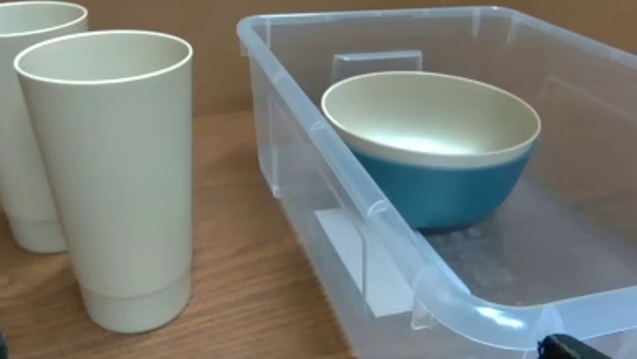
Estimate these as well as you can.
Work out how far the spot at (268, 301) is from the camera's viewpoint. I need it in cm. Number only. 36.0
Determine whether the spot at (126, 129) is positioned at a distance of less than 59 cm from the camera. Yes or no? Yes.
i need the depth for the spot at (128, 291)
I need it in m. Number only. 0.307
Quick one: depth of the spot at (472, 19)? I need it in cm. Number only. 53.4
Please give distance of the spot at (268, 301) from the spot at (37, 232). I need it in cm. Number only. 17.6
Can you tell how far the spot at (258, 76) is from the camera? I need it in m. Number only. 0.419
